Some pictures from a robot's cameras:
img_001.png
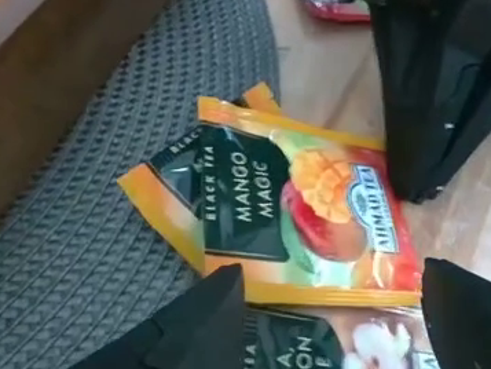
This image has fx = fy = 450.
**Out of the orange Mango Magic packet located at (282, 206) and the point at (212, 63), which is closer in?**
The orange Mango Magic packet located at (282, 206) is nearer the lens.

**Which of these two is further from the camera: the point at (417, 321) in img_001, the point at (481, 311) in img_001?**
The farther one is the point at (417, 321) in img_001.

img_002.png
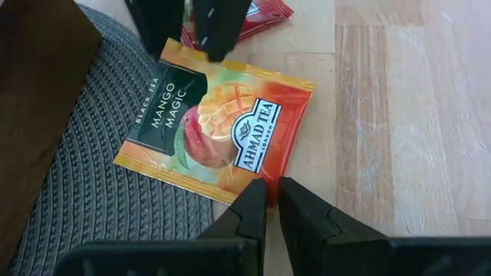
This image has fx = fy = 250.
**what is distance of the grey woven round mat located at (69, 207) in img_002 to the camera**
Roughly 109 mm from the viewpoint.

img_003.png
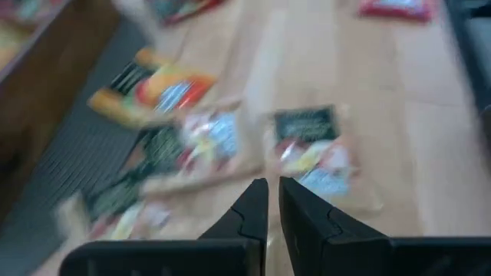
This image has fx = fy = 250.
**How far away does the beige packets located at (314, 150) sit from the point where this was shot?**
Roughly 163 mm.

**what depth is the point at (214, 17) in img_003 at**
Its depth is about 254 mm.

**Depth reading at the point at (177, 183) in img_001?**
I'd estimate 143 mm.

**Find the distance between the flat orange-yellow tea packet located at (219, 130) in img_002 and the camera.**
Depth: 104 mm.

